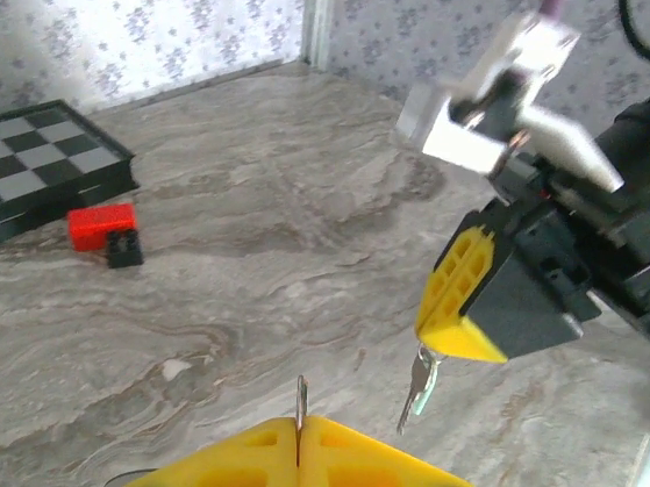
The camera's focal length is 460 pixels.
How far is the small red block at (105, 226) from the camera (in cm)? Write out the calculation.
True size ≈ 6.0 cm
Edge pixels: (68, 232), (135, 222)
Apparent size = √((135 − 68)² + (232 − 222)²) = 68 px
Depth = focal length × true size / apparent size = 460 × 6.0 / 68 = 40.6 cm
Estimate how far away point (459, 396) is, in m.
0.356
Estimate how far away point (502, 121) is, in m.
0.166
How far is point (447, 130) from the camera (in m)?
0.171
